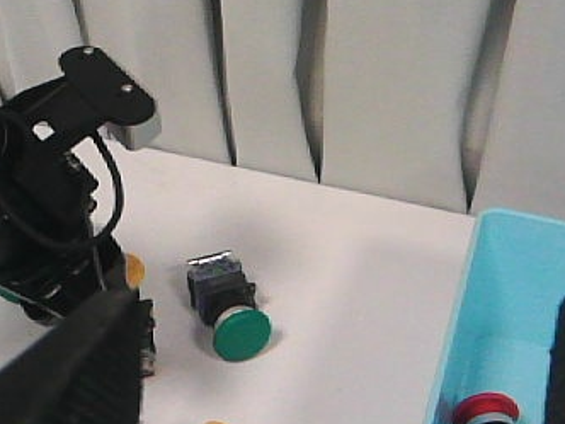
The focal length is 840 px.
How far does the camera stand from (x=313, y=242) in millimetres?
653

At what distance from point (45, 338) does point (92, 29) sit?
0.639 m

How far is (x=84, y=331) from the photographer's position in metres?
0.100

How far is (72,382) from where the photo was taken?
9.1 cm

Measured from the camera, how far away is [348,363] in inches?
21.97

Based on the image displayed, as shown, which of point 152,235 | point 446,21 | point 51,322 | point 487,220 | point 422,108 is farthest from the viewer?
point 152,235

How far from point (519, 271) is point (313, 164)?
23.1 cm

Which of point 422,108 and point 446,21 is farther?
point 422,108

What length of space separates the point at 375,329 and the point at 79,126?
10.24 inches

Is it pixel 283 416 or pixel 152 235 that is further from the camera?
pixel 152 235

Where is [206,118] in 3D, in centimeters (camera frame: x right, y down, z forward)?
(-6.4, -8.0, 71.3)

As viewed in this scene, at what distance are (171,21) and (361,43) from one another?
0.510 feet

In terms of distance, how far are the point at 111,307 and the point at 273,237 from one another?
0.554m

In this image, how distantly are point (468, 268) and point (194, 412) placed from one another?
19.0cm

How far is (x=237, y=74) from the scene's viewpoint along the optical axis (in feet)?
2.158

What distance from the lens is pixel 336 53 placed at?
608 millimetres

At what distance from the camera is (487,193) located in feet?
2.157

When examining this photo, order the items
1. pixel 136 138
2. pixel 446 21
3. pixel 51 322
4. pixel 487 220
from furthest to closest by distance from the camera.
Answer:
pixel 446 21 > pixel 487 220 > pixel 51 322 > pixel 136 138

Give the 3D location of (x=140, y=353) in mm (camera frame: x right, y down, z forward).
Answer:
(-19, 19, 117)

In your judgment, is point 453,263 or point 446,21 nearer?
point 446,21

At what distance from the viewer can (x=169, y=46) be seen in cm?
66.8

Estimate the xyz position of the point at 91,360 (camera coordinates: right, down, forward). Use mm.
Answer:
(-21, 16, 95)

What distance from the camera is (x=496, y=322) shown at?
0.560 meters
